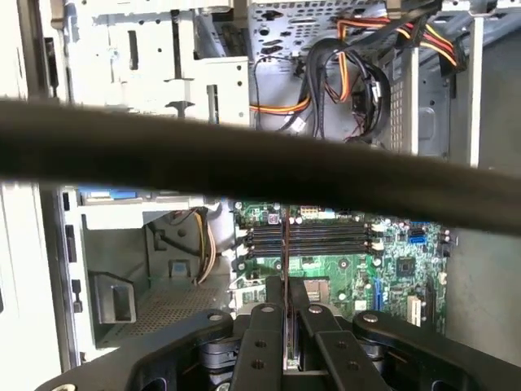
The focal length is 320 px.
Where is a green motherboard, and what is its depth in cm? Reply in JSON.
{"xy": [359, 262], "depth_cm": 37.3}
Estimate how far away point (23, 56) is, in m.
0.201
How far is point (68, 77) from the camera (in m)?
0.213
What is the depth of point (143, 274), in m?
0.381
